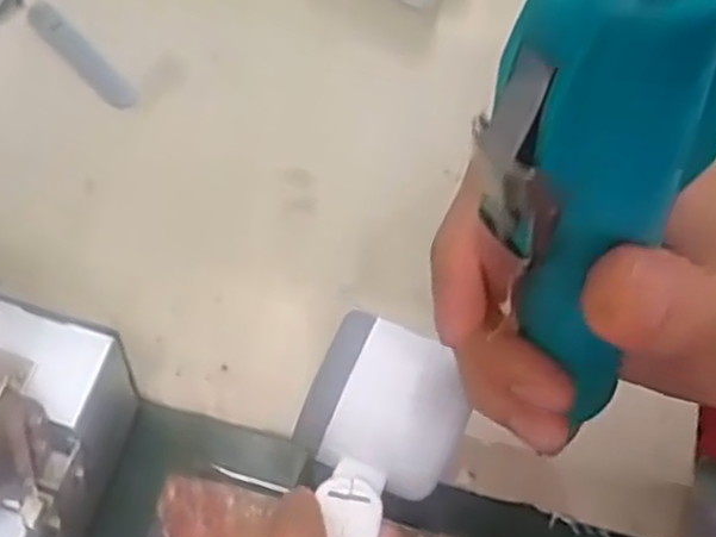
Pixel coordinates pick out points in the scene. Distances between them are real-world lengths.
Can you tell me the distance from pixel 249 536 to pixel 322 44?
307 mm

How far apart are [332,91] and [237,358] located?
16.4cm

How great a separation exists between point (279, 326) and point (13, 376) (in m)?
0.14

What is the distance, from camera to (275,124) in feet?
1.47

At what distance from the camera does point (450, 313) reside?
0.23 m

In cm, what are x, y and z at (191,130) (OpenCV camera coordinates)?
(-9.1, -7.4, 44.1)

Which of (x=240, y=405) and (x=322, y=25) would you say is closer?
(x=240, y=405)

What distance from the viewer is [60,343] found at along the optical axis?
29.7cm

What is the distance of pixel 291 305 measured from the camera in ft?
1.30

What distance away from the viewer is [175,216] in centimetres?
41.4

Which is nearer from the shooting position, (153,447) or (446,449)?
(446,449)

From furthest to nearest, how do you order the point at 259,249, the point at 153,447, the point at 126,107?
the point at 126,107, the point at 259,249, the point at 153,447

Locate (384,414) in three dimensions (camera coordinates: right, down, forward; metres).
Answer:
(0.008, 0.052, 0.300)

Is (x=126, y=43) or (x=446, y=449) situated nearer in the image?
(x=446, y=449)

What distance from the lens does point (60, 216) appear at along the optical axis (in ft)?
1.34

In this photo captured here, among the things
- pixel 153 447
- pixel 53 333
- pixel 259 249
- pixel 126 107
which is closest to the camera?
pixel 53 333

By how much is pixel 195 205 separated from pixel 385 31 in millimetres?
157

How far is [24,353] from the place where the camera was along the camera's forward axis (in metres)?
0.29

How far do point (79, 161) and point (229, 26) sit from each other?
0.12 metres

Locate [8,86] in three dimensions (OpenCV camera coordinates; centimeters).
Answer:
(-19.4, -10.2, 44.2)

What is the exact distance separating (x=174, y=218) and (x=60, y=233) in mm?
59

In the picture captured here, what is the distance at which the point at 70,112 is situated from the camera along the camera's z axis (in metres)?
0.44

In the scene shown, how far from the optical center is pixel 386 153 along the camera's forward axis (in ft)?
1.47
